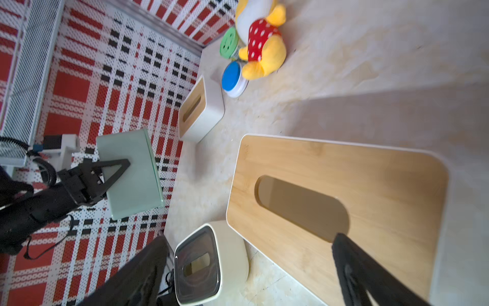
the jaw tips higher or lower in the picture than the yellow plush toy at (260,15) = Lower.
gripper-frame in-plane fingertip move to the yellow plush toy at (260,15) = 2 centimetres right, 16 centimetres up.
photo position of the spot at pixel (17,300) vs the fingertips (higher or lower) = Lower.
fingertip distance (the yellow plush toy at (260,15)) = 39 centimetres.
